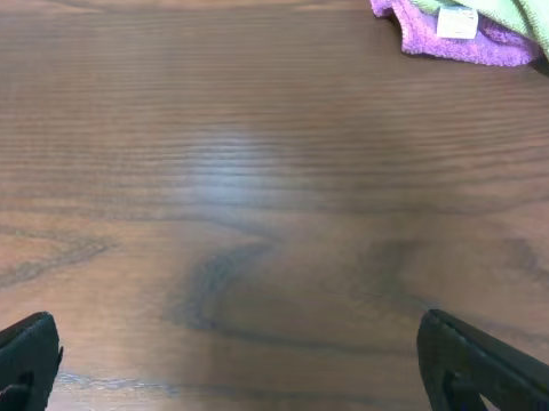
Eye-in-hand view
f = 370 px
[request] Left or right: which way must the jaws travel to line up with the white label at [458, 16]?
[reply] Right.
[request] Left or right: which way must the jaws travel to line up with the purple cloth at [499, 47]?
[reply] Right.
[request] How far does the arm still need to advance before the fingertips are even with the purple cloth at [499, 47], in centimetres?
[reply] ~18.7 cm.
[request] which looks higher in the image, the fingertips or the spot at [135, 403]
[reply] The fingertips.
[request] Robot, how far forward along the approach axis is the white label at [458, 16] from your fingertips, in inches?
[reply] ~7.1 in.
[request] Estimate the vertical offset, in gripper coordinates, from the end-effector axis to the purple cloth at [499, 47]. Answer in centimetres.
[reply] Up 6.5 cm.
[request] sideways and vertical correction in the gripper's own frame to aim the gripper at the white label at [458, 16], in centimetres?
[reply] Right 13.7 cm, up 8.2 cm.
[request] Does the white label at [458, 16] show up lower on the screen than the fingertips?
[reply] No.
